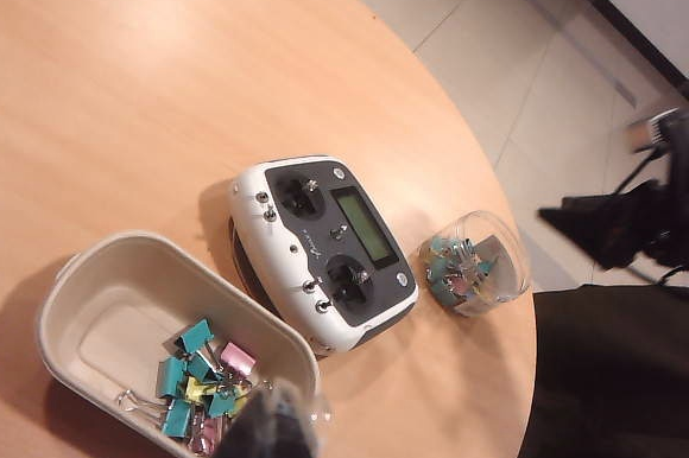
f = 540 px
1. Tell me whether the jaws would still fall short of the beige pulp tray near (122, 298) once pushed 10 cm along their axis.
Yes.
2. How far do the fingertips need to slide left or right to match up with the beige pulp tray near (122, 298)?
It comes to 13.3 cm left.
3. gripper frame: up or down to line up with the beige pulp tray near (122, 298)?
It's down.
